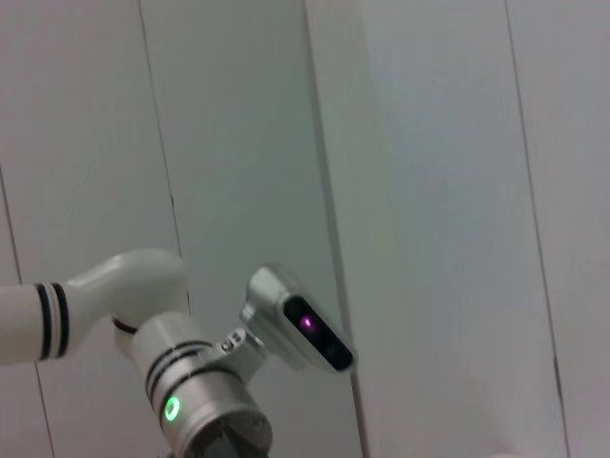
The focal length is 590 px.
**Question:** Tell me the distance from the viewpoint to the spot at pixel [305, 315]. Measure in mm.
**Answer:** 428 mm

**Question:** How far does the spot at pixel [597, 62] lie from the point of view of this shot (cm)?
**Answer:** 50.5 cm

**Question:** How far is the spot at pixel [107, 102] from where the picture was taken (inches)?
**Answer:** 55.9 in

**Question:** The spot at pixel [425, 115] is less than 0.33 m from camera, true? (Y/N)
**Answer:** N

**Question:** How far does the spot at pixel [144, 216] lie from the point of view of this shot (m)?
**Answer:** 1.447 m

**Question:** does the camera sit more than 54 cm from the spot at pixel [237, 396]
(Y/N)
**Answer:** N

